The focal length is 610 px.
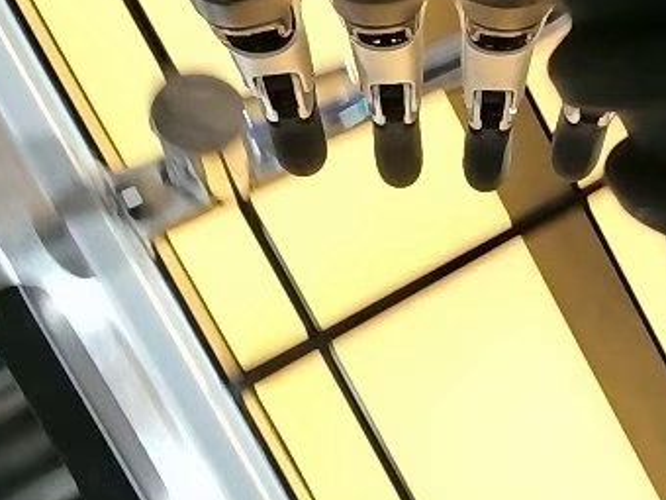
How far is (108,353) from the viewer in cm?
21.0

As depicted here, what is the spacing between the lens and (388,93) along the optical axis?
0.167 metres

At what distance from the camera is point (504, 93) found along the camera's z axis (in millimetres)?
173

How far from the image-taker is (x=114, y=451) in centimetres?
20.9

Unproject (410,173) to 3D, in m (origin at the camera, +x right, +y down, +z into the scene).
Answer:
(0.025, -0.025, 0.200)

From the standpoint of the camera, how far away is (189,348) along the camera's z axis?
0.739ft

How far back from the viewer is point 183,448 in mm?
212

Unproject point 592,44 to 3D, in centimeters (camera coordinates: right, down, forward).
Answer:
(2.5, -2.0, 5.8)

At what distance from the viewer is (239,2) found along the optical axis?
113 millimetres

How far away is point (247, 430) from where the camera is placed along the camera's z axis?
0.790 feet

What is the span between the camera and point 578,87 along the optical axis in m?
0.064
